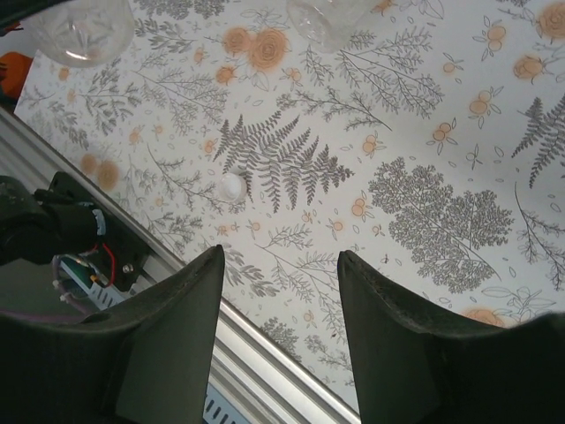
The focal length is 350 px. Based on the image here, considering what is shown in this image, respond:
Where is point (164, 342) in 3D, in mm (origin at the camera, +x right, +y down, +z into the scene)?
(-26, 29, 75)

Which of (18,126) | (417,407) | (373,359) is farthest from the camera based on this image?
(18,126)

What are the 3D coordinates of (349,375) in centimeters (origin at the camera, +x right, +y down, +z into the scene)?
(6.2, 15.8, 33.1)

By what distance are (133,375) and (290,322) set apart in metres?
0.309

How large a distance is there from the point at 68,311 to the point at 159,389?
51.5 centimetres

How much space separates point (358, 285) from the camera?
10.5 centimetres

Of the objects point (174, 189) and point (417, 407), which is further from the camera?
point (174, 189)

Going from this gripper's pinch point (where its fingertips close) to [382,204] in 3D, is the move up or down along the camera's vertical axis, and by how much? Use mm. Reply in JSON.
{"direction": "up", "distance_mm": 25}

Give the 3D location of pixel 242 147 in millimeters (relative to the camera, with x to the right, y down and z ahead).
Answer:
(-46, -69, 379)

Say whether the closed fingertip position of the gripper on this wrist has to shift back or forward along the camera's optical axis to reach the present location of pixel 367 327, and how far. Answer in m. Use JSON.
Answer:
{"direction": "back", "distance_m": 0.055}

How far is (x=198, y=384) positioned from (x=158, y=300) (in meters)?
0.035

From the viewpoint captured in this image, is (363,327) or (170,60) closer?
(363,327)

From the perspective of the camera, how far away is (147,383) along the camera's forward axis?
67 mm

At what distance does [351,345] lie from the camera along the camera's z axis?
0.376 feet

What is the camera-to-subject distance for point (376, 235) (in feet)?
1.056

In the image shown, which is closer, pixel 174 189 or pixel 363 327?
pixel 363 327

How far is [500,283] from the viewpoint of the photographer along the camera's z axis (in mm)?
282

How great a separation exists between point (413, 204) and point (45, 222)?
0.381 m

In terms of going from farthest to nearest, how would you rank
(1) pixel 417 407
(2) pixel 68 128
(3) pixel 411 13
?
(2) pixel 68 128, (3) pixel 411 13, (1) pixel 417 407

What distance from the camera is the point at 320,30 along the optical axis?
0.342m

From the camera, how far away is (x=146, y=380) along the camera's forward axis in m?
0.066

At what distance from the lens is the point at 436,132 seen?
0.302 metres

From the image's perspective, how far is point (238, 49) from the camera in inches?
15.03

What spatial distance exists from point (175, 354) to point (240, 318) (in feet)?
1.012

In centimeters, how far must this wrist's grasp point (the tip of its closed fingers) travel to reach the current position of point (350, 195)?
19.7

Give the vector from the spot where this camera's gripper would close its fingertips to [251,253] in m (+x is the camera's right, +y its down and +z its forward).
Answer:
(-0.034, 0.026, 0.225)

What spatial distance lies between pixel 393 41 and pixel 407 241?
183 millimetres
